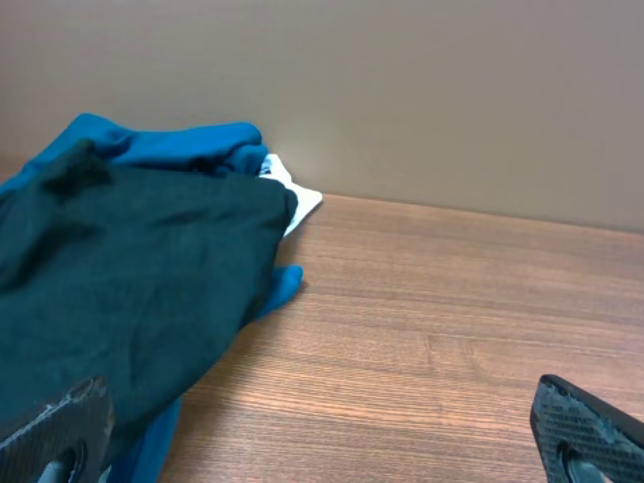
1. If the gripper moves 100 mm in the direction it points, is it still short of the fabric seen at (87, 277), or not?
yes
2. how far is the fabric seen at (87, 277) off the gripper centerline, left or right? [mm] No need to be exact.
left 175
